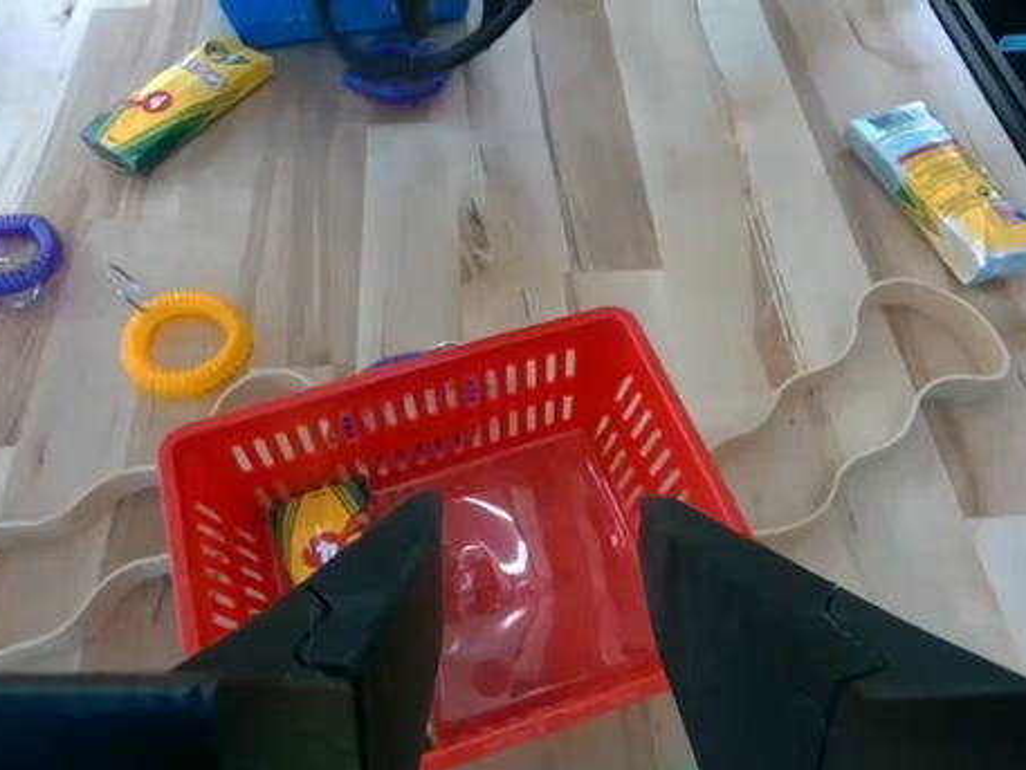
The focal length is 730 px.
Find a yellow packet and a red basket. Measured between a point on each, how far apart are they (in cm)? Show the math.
Yellow packet: at (138, 133), depth ≈ 34.6 cm
Red basket: at (530, 423), depth ≈ 26.6 cm
Gap in the image plane ≈ 22.8 cm
Depth gap = 34.6 - 26.6 = 8.0 cm
Distance = sqrt(gap in the image plane^2 + depth gap^2) = sqrt(22.8^2 + 8.0^2) = 24.2 cm
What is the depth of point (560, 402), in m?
0.26
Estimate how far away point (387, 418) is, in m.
0.24
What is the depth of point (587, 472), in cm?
26.7
